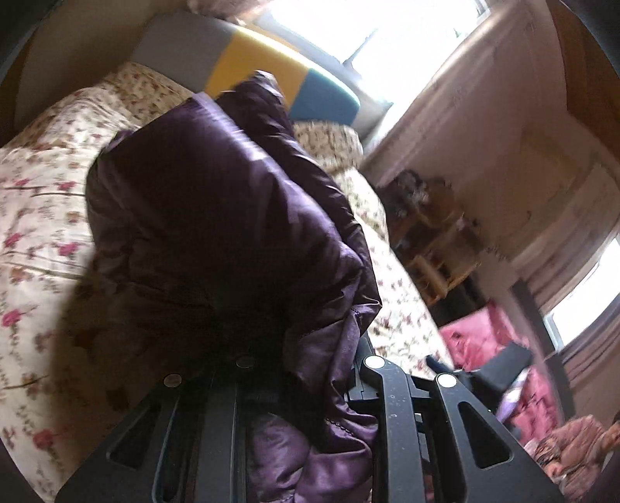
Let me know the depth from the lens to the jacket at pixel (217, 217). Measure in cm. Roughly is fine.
8
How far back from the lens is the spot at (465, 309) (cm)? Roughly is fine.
204
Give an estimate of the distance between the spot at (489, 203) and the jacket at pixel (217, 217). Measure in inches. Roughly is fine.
107
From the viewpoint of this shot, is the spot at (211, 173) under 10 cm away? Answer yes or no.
Yes
